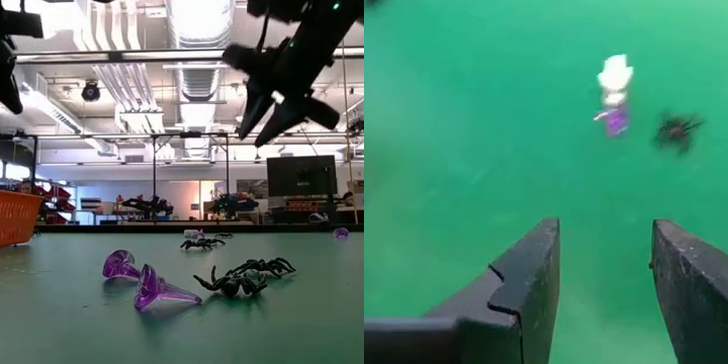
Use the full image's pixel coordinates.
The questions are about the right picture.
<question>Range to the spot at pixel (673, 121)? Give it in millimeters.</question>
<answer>I'd estimate 249 mm.</answer>
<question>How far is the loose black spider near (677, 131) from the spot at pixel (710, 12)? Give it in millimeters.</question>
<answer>Close to 92 mm.</answer>
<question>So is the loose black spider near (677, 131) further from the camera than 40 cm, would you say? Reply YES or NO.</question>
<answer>NO</answer>
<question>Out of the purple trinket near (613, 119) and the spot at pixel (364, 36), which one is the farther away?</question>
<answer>The spot at pixel (364, 36) is farther.</answer>
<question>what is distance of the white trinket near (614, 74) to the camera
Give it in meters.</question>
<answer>Maybe 0.266 m.</answer>
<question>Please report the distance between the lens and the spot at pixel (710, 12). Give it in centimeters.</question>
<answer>The camera is 25.7 cm from the spot at pixel (710, 12).</answer>
